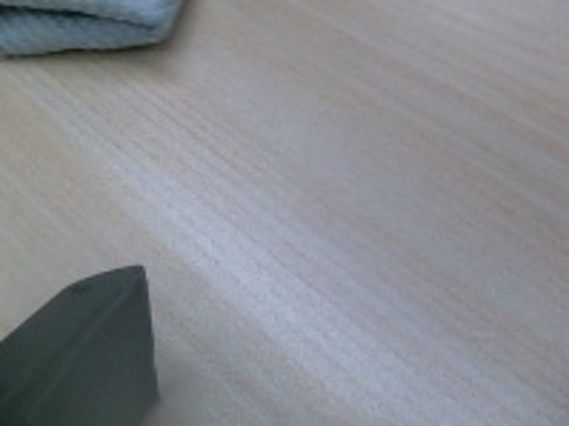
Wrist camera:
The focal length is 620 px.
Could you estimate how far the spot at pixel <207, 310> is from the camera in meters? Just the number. 0.110
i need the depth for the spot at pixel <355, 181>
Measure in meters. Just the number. 0.122
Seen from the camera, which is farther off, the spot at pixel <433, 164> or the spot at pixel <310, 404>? spot at pixel <433, 164>
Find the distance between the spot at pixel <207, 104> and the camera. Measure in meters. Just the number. 0.137
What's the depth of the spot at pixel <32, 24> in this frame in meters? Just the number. 0.147
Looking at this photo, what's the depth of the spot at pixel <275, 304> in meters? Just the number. 0.109
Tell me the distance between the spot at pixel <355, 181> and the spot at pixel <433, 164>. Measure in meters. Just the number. 0.016
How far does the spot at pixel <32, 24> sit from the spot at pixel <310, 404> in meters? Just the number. 0.105
